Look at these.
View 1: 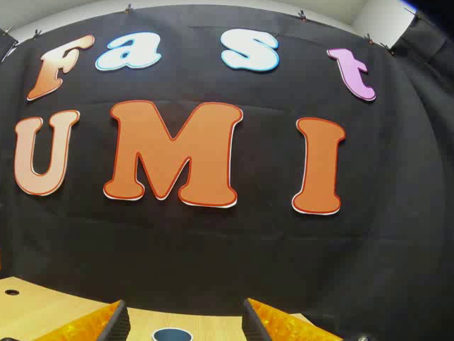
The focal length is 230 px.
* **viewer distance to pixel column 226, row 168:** 23.6 in
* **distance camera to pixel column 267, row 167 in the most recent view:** 24.2 in
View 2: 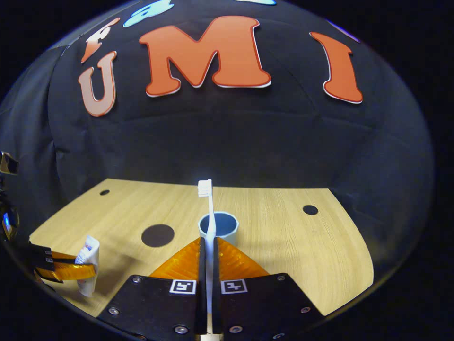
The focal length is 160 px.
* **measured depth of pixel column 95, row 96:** 15.0 in
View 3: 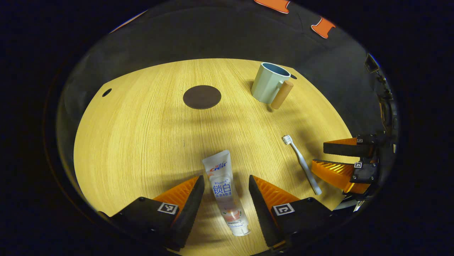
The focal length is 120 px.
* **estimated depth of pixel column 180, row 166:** 6.8 in
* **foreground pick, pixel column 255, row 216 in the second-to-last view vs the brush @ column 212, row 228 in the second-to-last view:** the brush @ column 212, row 228 in the second-to-last view
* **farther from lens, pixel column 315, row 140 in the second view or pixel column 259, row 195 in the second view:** pixel column 259, row 195 in the second view
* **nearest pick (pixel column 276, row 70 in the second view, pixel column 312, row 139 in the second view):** pixel column 276, row 70 in the second view
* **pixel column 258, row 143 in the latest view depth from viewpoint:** 8.6 in
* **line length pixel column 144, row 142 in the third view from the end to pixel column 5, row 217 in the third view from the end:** 26.3 in
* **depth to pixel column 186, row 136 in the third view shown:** 8.1 in
